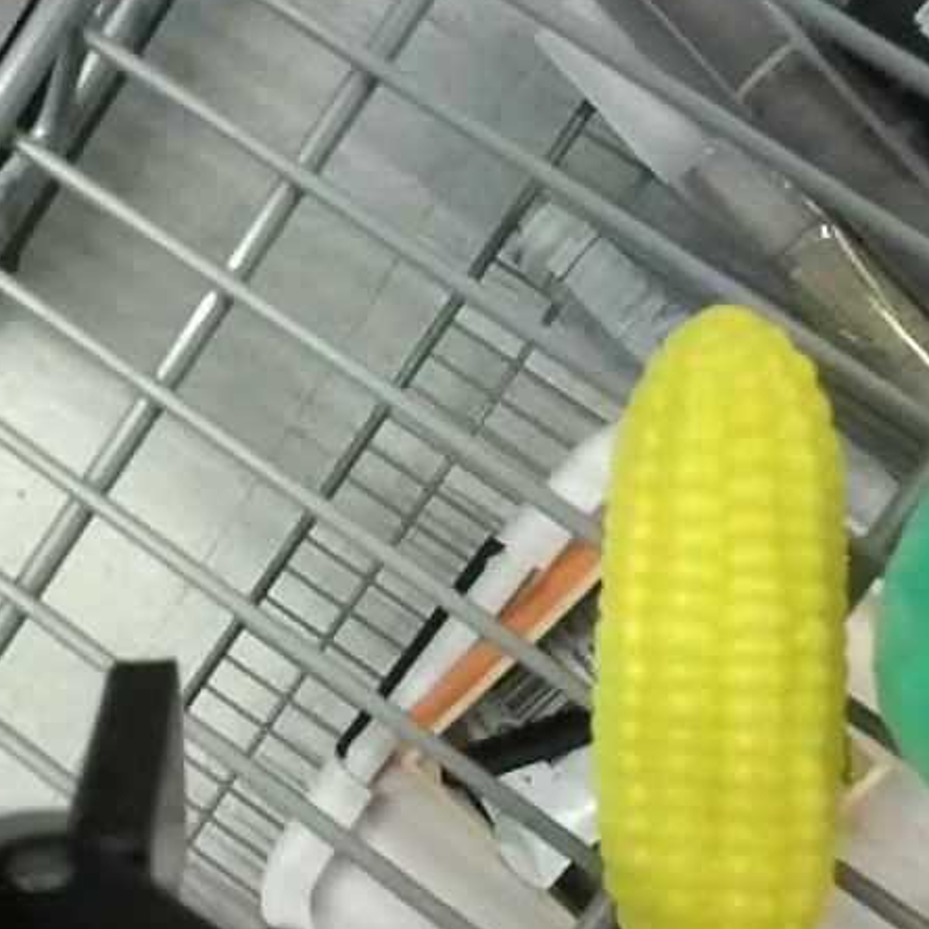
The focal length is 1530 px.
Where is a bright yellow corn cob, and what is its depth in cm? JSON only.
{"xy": [719, 631], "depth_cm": 19.5}
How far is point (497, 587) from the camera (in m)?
0.64
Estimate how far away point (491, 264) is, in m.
0.82
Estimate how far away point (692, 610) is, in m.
0.20
